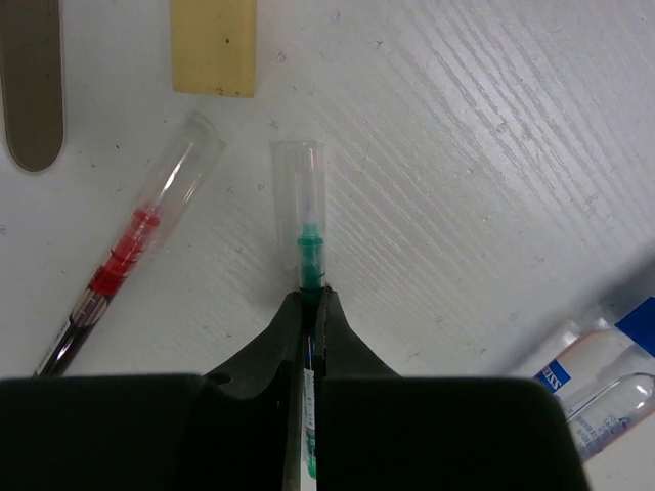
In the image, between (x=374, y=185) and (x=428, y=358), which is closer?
(x=374, y=185)

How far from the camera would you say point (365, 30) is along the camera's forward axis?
0.385 ft

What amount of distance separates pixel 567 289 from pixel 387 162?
0.274 feet

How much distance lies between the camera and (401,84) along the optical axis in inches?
4.83

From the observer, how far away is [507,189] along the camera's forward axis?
0.135 meters

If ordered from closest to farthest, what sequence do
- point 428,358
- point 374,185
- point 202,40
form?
point 202,40, point 374,185, point 428,358

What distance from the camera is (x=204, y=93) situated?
11.4cm

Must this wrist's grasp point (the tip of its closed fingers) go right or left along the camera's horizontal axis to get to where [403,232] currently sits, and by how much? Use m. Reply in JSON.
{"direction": "right", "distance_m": 0.031}

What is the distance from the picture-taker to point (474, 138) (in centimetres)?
12.9

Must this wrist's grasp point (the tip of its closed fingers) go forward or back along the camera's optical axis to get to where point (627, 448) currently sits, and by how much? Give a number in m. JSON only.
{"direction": "forward", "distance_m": 0.028}

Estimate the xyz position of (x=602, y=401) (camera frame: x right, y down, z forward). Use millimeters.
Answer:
(94, 53, 138)

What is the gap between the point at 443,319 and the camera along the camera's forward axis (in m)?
0.153

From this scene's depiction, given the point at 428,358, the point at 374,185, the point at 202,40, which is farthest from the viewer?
the point at 428,358

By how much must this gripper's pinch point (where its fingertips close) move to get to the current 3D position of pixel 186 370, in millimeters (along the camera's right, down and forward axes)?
(-52, 30, 13)

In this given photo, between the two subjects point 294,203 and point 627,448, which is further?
point 627,448

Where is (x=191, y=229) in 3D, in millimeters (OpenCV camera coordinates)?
(-48, -7, 140)

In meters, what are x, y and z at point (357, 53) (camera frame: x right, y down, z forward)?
(0.008, -0.058, 0.120)

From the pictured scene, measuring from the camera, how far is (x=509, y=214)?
13.8 centimetres

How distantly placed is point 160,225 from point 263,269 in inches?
1.50

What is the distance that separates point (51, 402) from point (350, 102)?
0.112m

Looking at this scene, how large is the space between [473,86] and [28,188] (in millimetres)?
149

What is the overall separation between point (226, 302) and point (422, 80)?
0.101 m

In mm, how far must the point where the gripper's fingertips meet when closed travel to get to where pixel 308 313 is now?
31

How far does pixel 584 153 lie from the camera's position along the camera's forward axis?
13.0 cm

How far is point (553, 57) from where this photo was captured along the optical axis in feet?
0.394
